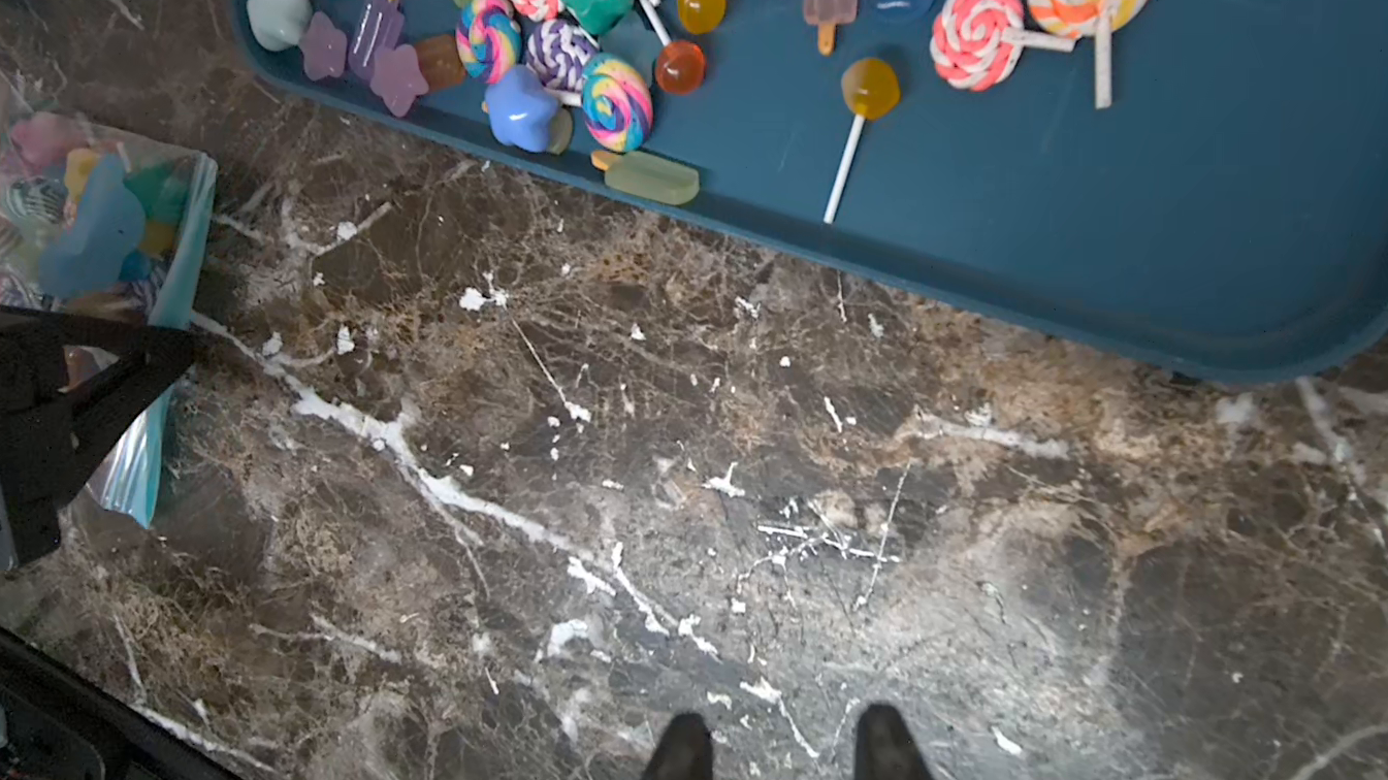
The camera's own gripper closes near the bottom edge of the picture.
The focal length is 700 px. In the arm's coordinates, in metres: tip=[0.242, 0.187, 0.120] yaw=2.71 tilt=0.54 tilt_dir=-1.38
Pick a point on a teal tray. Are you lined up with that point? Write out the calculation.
Teal tray: pixel (1190, 239)
Where the gripper would land: (910, 528)
Offset right in the picture ≈ 0.068 m
Offset up in the picture ≈ 0.074 m
Picture right, in the arm's axes = (cos(yaw), sin(yaw)) = (cos(2.71), sin(2.71)) = (-0.908, 0.418)
Picture up, in the arm's axes = (-sin(yaw), cos(yaw)) = (-0.418, -0.908)
Move = offset right · picture right + offset up · picture up = 0.068 · (-0.908, 0.418) + 0.074 · (-0.418, -0.908) = (-0.093, -0.039) m
New position = tip + move = (0.242, 0.187) + (-0.093, -0.039) = (0.149, 0.148) m
Length of the move = √((-0.093)² + (-0.039)²) = 0.101 m
Lined up (within 0.02 m)? 0.101 ≥ 0.02, so no
